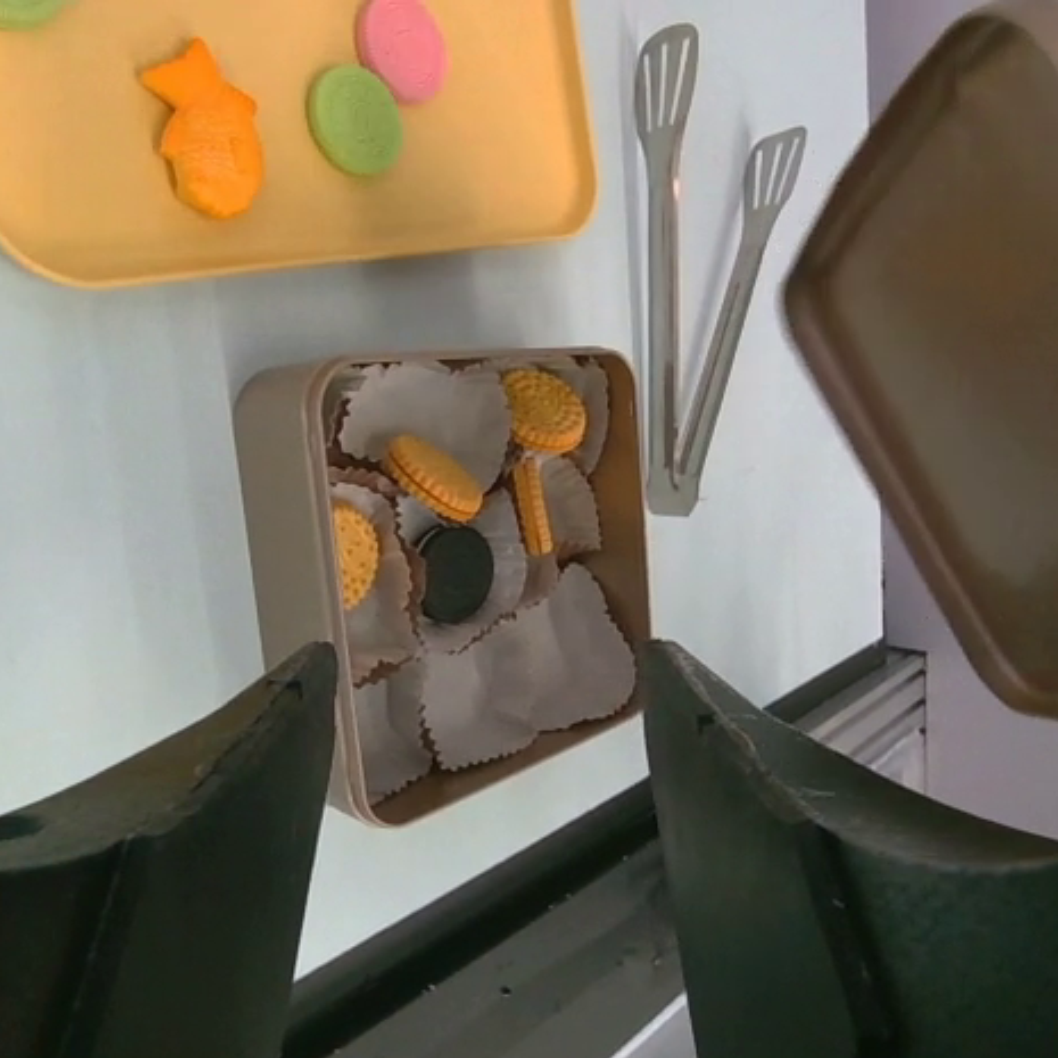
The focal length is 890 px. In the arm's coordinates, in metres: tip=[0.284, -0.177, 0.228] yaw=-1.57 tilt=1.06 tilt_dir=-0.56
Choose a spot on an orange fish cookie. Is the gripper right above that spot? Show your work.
Orange fish cookie: at (208, 142)
Where the gripper would land: (65, 586)
Gap right in the picture ≈ 0.046 m
Gap up in the picture ≈ 0.158 m
Picture right, in the arm's axes = (cos(yaw), sin(yaw)) = (cos(-1.57), sin(-1.57)) = (0.001, -1.000)
Picture up, in the arm's axes = (-sin(yaw), cos(yaw)) = (1.000, 0.001)
Move = gap right × picture right + gap up × picture up = 0.046 × (0.001, -1.000) + 0.158 × (1.000, 0.001) = (0.158, -0.046) m
New position = tip + move = (0.284, -0.177) + (0.158, -0.046) = (0.442, -0.223) m
Length of the move = √(0.158² + (-0.046)²) = 0.165 m
Lined up (within 0.02 m)? 0.165 ≥ 0.02, so no
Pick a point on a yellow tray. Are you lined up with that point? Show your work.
Yellow tray: at (51, 119)
Where the gripper would land: (65, 586)
Gap right in the picture ≈ -0.002 m
Gap up in the picture ≈ 0.156 m
Picture right, in the arm's axes = (cos(yaw), sin(yaw)) = (cos(-1.57), sin(-1.57)) = (0.001, -1.000)
Picture up, in the arm's axes = (-sin(yaw), cos(yaw)) = (1.000, 0.001)
Move = gap right × picture right + gap up × picture up = -0.002 × (0.001, -1.000) + 0.156 × (1.000, 0.001) = (0.156, 0.002) m
New position = tip + move = (0.284, -0.177) + (0.156, 0.002) = (0.440, -0.175) m
Length of the move = √(0.156² + 0.002²) = 0.156 m
Lined up (within 0.02 m)? 0.156 ≥ 0.02, so no
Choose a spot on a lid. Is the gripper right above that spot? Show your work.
Lid: at (1002, 285)
Where the gripper would land: (65, 586)
Gap right in the picture ≈ 0.145 m
Gap up in the picture ≈ 0.080 m
Picture right, in the arm's axes = (cos(yaw), sin(yaw)) = (cos(-1.57), sin(-1.57)) = (0.001, -1.000)
Picture up, in the arm's axes = (-sin(yaw), cos(yaw)) = (1.000, 0.001)
Move = gap right × picture right + gap up × picture up = 0.145 × (0.001, -1.000) + 0.080 × (1.000, 0.001) = (0.080, -0.145) m
New position = tip + move = (0.284, -0.177) + (0.080, -0.145) = (0.364, -0.322) m
Length of the move = √(0.080² + (-0.145)²) = 0.166 m
Lined up (within 0.02 m)? 0.166 ≥ 0.02, so no
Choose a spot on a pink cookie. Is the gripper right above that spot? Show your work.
Pink cookie: at (401, 44)
Where the gripper would land: (65, 586)
Gap right in the picture ≈ 0.139 m
Gap up in the picture ≈ 0.227 m
Picture right, in the arm's axes = (cos(yaw), sin(yaw)) = (cos(-1.57), sin(-1.57)) = (0.001, -1.000)
Picture up, in the arm's axes = (-sin(yaw), cos(yaw)) = (1.000, 0.001)
Move = gap right × picture right + gap up × picture up = 0.139 × (0.001, -1.000) + 0.227 × (1.000, 0.001) = (0.227, -0.139) m
New position = tip + move = (0.284, -0.177) + (0.227, -0.139) = (0.511, -0.316) m
Length of the move = √(0.227² + (-0.139)²) = 0.266 m
Lined up (within 0.02 m)? 0.266 ≥ 0.02, so no
